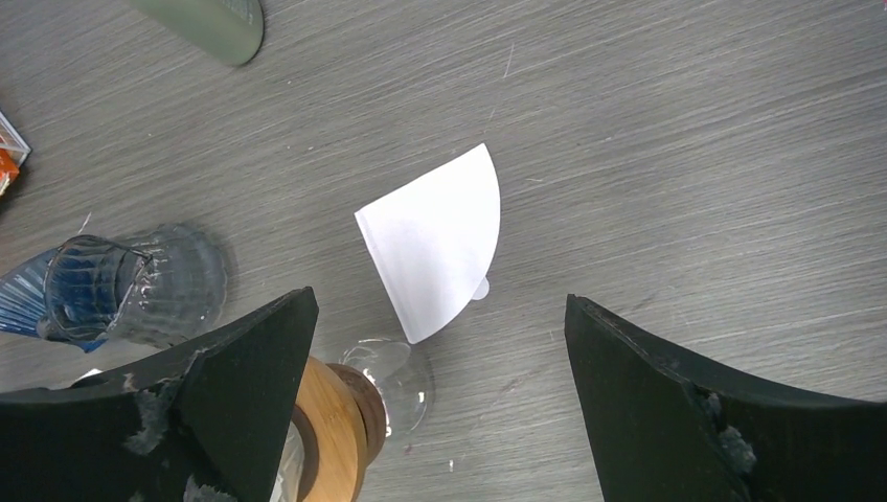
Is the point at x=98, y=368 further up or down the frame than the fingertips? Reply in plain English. The point at x=98, y=368 is further down in the frame.
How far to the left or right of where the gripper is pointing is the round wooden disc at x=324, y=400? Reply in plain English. The left-right offset of the round wooden disc at x=324, y=400 with respect to the end effector is 5.4 centimeters left.
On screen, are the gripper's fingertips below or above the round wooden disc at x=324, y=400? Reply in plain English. In the photo, the gripper's fingertips are above the round wooden disc at x=324, y=400.
